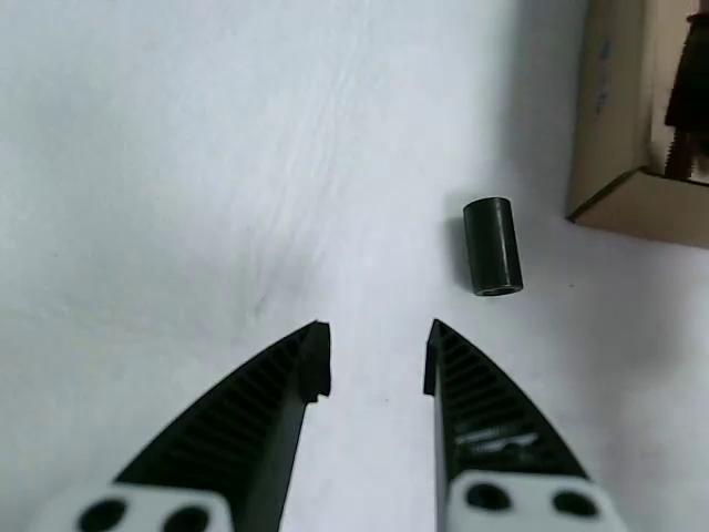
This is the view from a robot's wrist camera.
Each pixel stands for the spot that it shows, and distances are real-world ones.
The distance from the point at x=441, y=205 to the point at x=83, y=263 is 14.6 cm.
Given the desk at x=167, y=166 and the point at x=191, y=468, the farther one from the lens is the desk at x=167, y=166.
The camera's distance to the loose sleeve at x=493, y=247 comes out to 18.6 cm.
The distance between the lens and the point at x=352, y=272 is 20.0 cm.
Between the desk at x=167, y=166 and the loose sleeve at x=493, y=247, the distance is 13.8 cm.
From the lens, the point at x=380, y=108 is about 22.2 cm away.
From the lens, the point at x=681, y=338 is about 19.4 cm away.
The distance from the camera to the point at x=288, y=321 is 19.3 cm.
